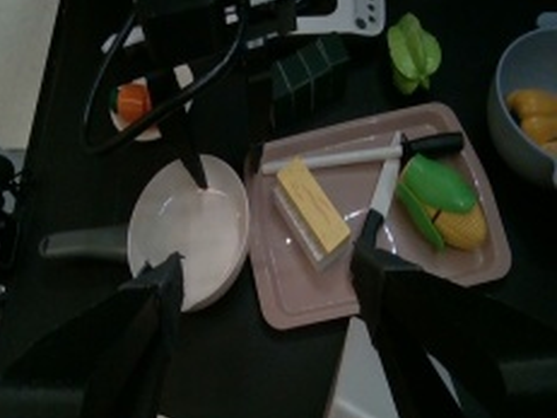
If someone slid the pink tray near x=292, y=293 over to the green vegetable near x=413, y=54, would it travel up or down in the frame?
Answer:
up
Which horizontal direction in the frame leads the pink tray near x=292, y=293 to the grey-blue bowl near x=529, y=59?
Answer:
right
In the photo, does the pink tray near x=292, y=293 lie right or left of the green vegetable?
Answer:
left
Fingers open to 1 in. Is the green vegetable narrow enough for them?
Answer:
no
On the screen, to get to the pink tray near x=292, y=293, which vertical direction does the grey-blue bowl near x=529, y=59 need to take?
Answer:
down
